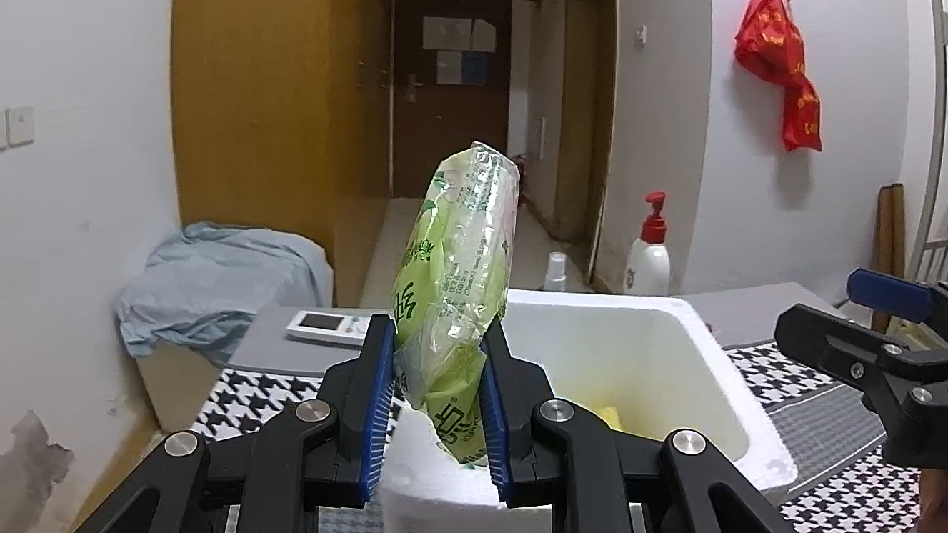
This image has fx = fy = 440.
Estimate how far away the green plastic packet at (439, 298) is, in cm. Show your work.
True span ≈ 2.9 cm
Opposite edges: (394, 292), (503, 307)
Span in the image = sqrt((503 - 394)^2 + (307 - 292)^2) = 110 px
Depth = focal length * true span / span in the image = 440 * 2.9 / 110 = 11.6 cm
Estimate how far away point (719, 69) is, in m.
1.226
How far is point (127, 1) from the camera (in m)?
0.967
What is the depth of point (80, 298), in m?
0.863
